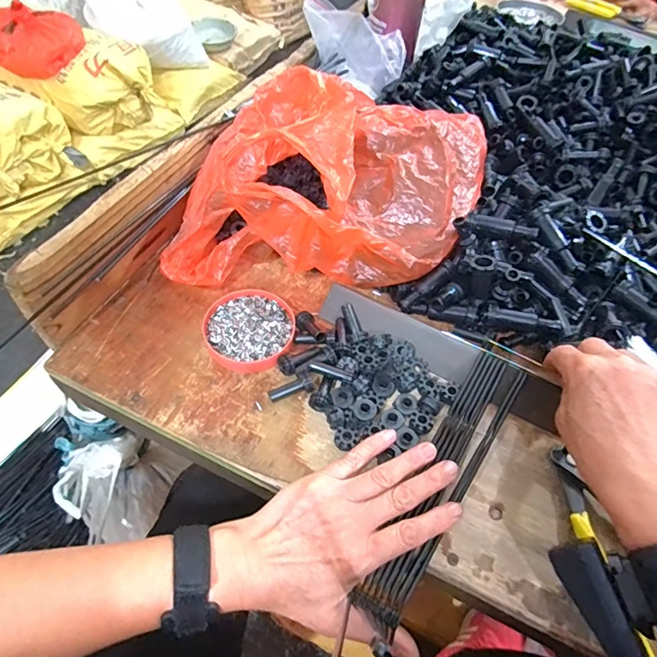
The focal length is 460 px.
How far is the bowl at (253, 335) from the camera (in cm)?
42.8
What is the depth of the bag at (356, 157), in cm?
45.9
